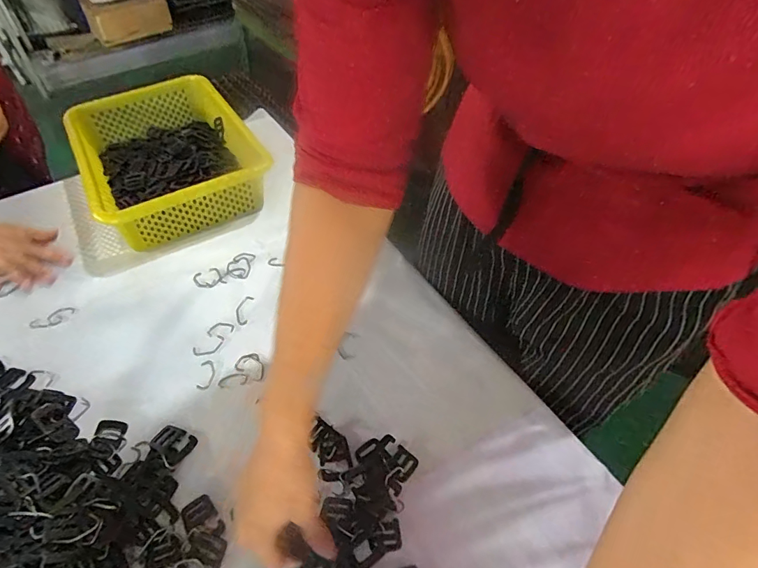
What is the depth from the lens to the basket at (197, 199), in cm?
72.8
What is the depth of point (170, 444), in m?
0.459
